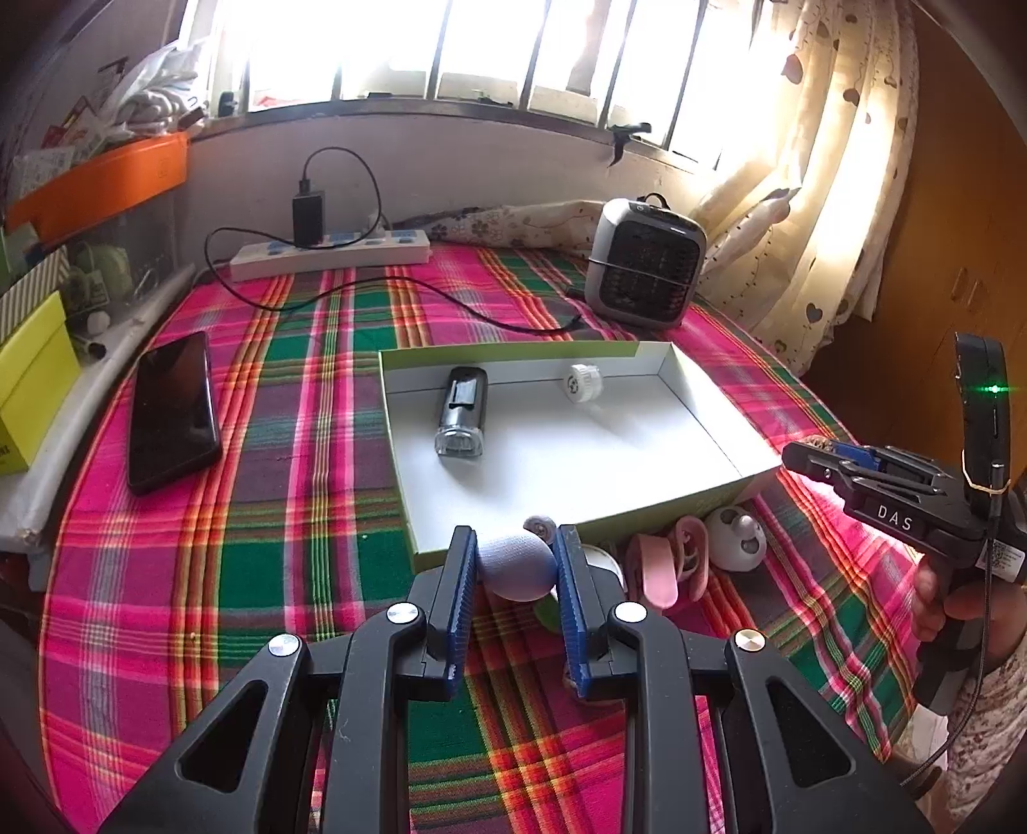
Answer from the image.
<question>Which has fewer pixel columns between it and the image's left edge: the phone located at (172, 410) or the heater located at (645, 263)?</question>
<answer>The phone</answer>
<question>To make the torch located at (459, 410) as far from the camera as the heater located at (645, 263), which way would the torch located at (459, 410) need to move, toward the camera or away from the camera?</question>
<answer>Away from the camera</answer>
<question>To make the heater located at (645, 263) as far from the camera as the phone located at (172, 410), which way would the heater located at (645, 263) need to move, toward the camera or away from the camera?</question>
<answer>Toward the camera</answer>
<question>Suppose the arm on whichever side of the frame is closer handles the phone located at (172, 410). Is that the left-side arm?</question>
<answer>Yes</answer>
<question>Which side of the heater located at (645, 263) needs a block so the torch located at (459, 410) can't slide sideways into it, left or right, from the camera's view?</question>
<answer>Left</answer>
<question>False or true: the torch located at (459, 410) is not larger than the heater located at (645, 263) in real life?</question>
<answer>True</answer>
